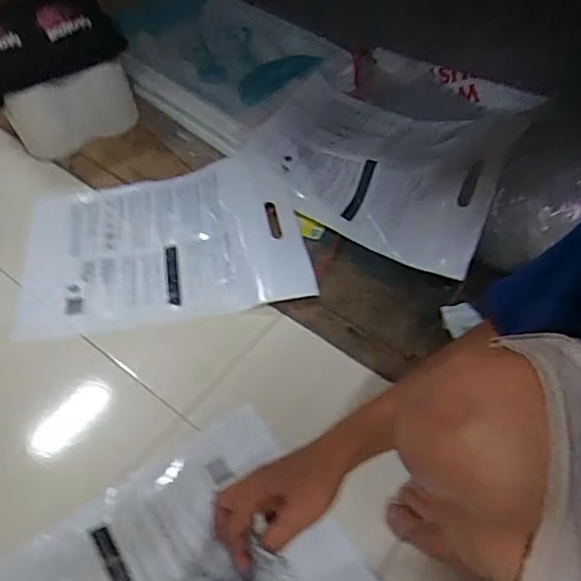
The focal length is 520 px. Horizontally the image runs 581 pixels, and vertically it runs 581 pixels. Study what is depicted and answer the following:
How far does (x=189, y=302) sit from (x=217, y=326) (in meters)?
0.062

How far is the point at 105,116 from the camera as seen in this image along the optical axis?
0.960 meters

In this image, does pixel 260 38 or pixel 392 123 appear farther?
pixel 260 38

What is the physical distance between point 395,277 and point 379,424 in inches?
15.55

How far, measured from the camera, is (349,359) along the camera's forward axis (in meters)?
0.743

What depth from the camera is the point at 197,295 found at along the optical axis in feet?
2.643

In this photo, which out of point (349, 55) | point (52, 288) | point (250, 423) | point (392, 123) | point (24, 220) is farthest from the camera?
point (349, 55)

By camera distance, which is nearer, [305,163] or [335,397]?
[335,397]

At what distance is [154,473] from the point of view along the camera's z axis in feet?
2.100

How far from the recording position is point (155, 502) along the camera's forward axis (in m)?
0.616

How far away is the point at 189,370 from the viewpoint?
721 millimetres

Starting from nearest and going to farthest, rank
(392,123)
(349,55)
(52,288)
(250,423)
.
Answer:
(250,423) < (52,288) < (392,123) < (349,55)

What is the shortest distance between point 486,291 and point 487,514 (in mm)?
543

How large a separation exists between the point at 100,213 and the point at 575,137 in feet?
2.468

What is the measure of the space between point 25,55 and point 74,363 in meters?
0.563

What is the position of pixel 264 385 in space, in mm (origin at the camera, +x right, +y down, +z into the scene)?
(-35, 128, 708)

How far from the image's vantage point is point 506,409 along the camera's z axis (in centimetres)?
28.0

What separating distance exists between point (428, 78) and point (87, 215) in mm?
769

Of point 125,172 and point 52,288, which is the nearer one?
point 52,288

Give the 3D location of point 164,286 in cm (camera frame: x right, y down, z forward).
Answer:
(-19.5, -0.6, 81.1)

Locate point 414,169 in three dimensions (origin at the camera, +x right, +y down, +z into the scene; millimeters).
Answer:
(209, -204, 881)

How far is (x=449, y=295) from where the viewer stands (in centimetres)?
79.9

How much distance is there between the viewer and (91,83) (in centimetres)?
91.9
